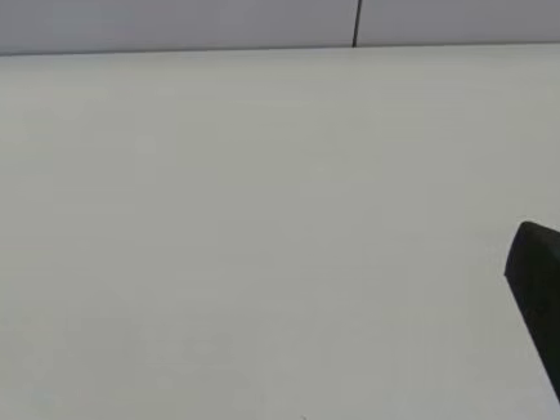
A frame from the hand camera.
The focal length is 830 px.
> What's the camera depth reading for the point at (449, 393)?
435 mm
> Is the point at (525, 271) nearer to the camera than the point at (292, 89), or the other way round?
the point at (525, 271)
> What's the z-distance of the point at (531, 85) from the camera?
717 mm
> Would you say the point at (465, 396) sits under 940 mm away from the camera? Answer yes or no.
yes
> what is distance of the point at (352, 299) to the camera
488 mm
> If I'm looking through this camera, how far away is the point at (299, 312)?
476 mm
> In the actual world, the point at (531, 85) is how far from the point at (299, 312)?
342 mm
